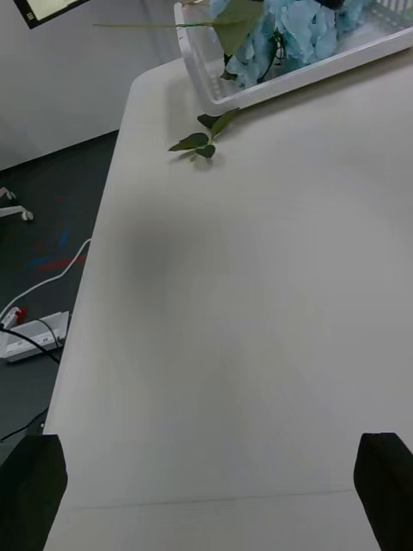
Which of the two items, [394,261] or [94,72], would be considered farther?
[94,72]

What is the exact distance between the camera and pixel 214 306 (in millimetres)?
335

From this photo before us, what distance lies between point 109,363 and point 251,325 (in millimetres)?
145

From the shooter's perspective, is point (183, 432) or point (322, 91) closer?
point (183, 432)

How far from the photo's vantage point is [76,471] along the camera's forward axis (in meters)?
0.281

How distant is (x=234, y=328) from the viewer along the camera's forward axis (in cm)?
31.3

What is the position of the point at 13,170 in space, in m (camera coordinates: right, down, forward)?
(-1.480, -0.830, 2.630)

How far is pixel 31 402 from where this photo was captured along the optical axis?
123.9 cm

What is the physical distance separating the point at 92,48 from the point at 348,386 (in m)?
2.389

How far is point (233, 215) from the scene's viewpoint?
15.93 inches

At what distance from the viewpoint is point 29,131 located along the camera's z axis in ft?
7.887

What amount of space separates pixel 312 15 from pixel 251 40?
87 millimetres

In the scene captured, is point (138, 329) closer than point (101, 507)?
No

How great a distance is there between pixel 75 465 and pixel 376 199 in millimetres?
382

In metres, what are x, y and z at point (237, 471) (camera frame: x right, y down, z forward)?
(0.026, 0.140, 0.242)

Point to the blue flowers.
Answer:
[292,30]

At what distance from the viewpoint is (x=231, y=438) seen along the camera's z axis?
0.257 m

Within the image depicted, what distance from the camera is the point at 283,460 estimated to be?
0.776ft
